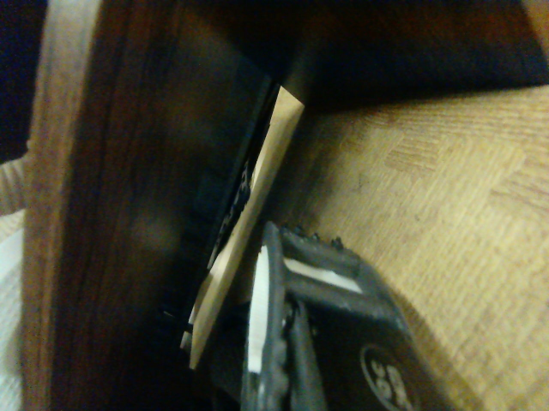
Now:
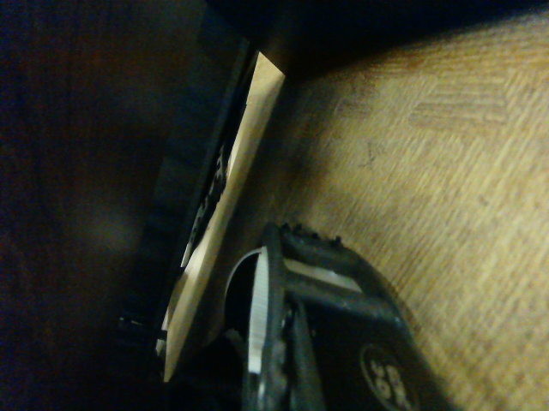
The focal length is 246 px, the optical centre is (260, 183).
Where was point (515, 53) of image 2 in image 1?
[447, 124]
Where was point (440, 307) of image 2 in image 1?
[389, 283]
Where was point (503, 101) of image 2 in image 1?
[436, 156]
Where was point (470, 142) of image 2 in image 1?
[415, 180]
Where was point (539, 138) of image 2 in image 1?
[448, 181]
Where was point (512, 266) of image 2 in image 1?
[425, 257]
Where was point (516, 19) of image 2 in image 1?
[452, 100]
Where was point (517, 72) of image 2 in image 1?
[446, 137]
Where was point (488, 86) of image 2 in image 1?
[429, 144]
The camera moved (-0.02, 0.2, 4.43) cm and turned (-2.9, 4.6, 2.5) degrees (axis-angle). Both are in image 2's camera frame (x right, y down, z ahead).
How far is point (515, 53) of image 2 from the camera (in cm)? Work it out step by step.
Match in image 1: (447, 124)
Lens distortion: small
With the camera's turn undone = (447, 124) rotated by (2.9, -4.6, -2.5) degrees = (417, 107)
Parallax in x = 417 - 515 = -98 px
Pixels from centre = 417 - 260 = 157 px
Depth = (focal length × move right - pixels from centre × move ahead) / parallax = (246 × (-0.02) - 157 × 4.43) / (-98) = (-4.92 - 695.51) / (-98) = -700.43 / (-98) = 7.1 cm
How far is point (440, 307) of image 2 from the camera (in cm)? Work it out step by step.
Match in image 1: (389, 283)
Lens distortion: small
With the camera's turn undone = (389, 283) rotated by (2.9, -4.6, -2.5) degrees = (366, 260)
Parallax in x = 366 - 440 = -74 px
Pixels from centre = 366 - 260 = 106 px
Depth = (focal length × move right - pixels from centre × move ahead) / parallax = (246 × (-0.02) - 106 × 4.43) / (-74) = (-4.92 - 469.58) / (-74) = -474.5 / (-74) = 6.4 cm
